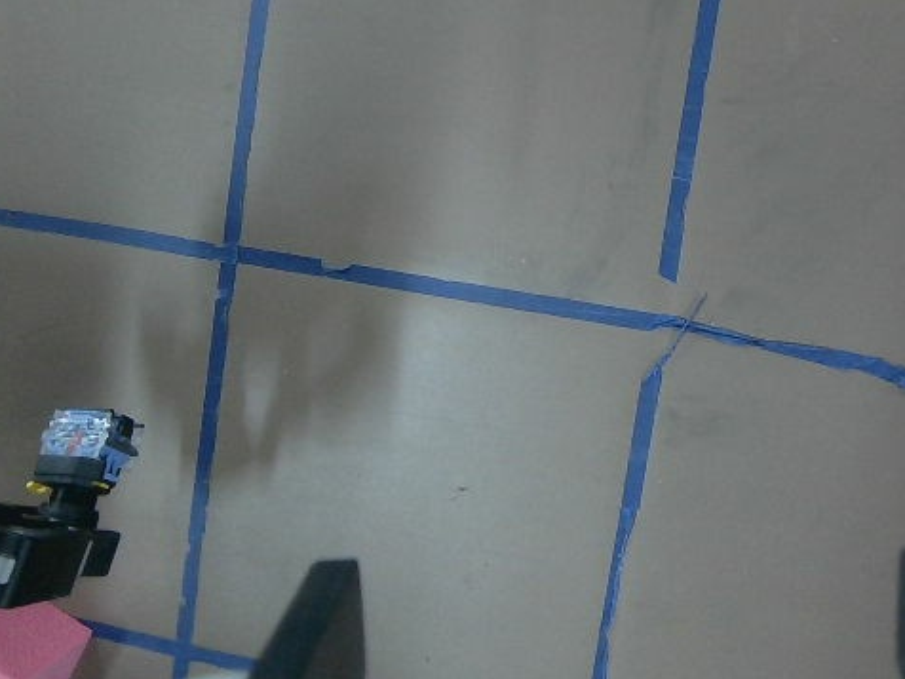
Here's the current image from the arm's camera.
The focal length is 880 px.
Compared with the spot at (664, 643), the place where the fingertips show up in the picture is higher.
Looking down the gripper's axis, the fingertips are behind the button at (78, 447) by 21.4 centimetres.
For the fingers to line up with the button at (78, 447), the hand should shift 22.1 centimetres left.
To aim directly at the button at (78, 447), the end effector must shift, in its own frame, down.
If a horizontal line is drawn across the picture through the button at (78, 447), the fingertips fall below it.
